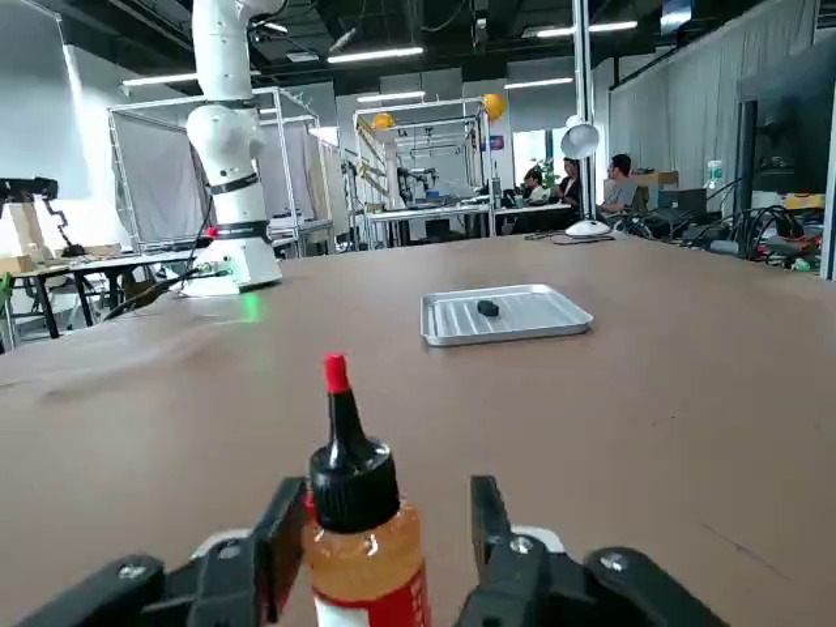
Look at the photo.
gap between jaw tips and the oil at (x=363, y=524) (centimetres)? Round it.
3

